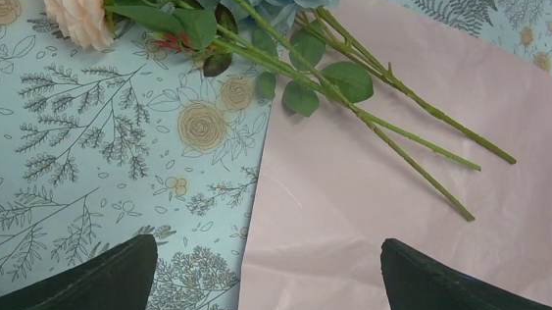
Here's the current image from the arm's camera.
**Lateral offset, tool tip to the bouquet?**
About 45 millimetres left, I think.

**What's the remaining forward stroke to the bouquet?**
216 millimetres.

